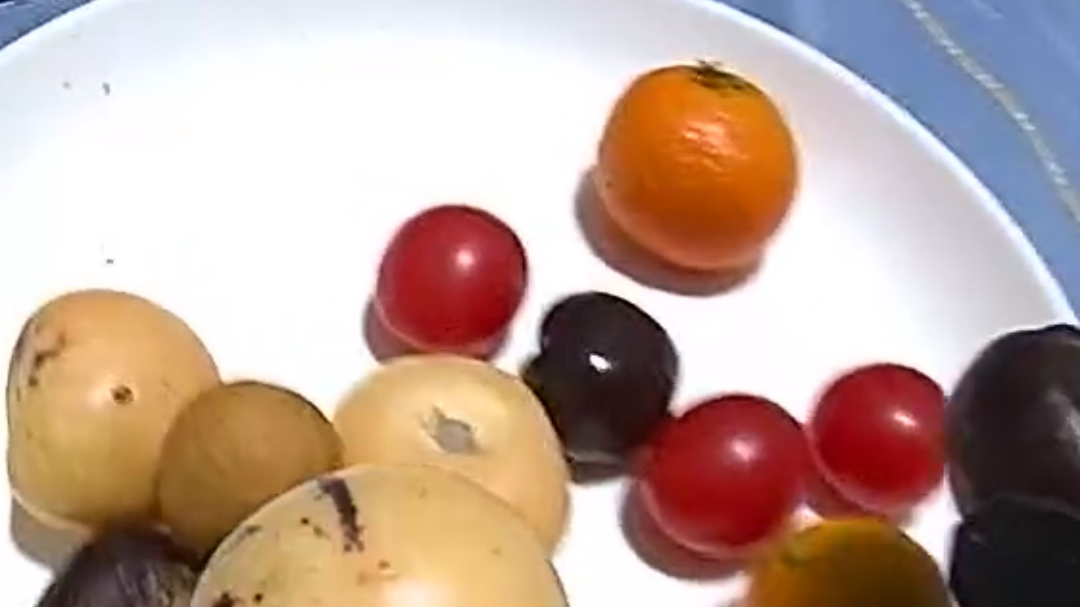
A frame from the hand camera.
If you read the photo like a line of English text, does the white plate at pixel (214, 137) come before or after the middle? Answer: before
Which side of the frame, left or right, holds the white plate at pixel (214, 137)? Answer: left
